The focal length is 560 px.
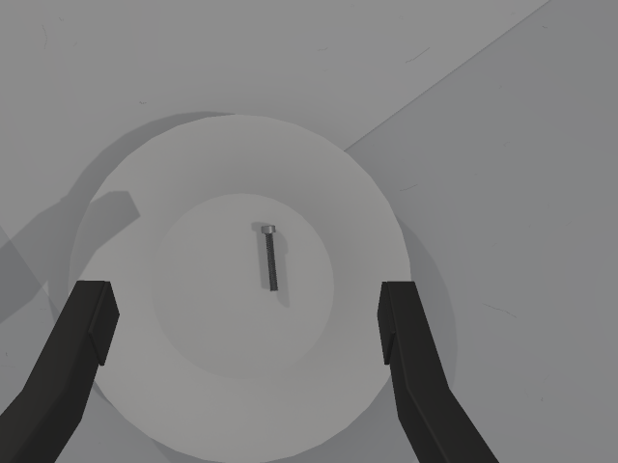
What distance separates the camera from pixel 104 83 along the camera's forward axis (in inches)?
10.19

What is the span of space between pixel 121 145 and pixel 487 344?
0.19m

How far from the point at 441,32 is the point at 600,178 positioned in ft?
0.30

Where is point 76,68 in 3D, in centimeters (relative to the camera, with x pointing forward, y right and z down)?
(26.0, -10.9, -7.6)

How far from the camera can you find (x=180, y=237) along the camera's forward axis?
9.90 inches

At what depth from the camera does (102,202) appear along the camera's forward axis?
242 millimetres

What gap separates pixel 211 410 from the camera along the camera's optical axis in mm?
243

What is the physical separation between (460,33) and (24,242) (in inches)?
8.70

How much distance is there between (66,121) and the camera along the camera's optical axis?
26.1 cm

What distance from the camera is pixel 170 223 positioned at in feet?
0.82

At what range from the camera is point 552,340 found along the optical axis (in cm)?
24.1

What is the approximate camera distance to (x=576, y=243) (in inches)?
9.45

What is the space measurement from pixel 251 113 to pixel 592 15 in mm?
153

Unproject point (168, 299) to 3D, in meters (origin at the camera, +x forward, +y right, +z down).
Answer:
(0.252, -0.064, 0.031)
